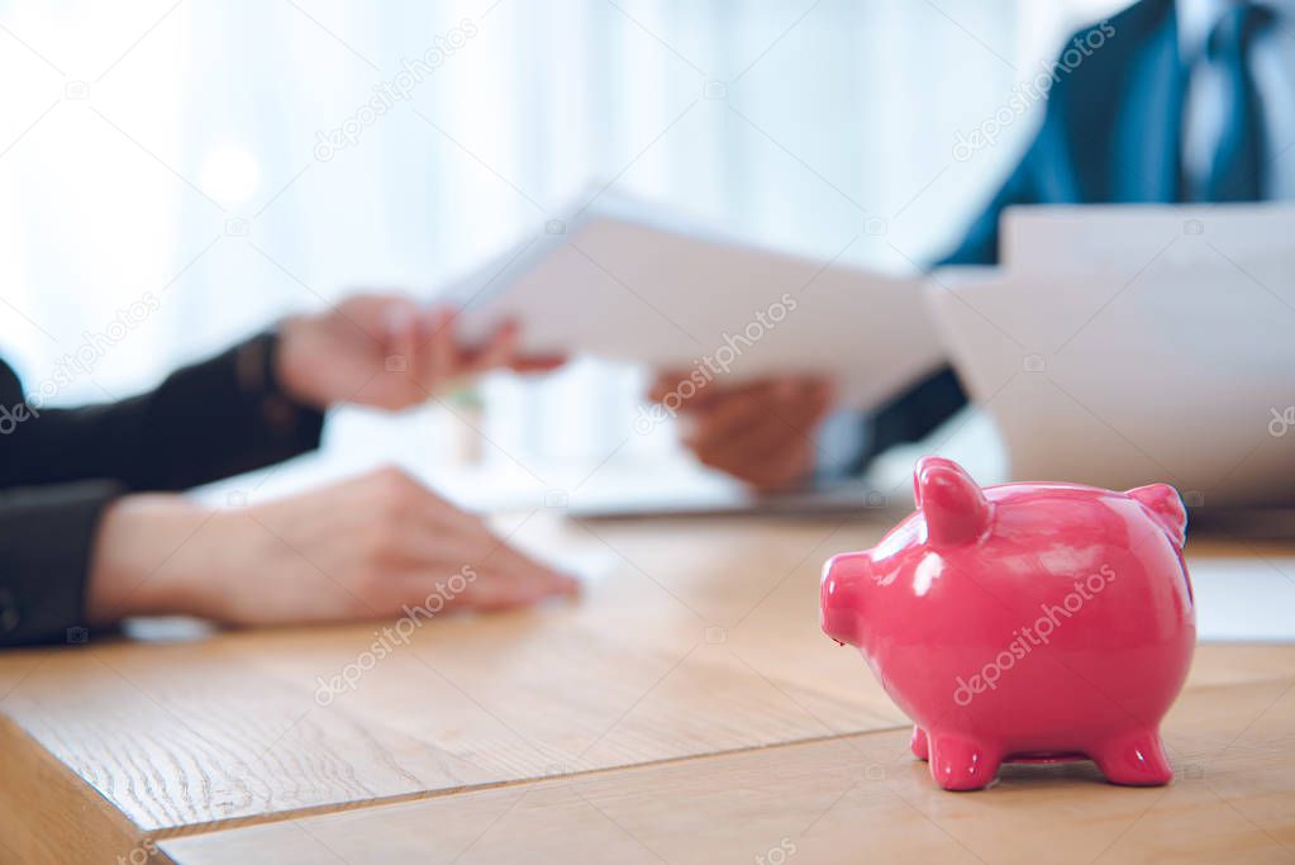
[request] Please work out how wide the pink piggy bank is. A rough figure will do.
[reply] Around 9 cm.
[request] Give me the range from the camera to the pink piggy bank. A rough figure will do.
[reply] Around 52 cm.
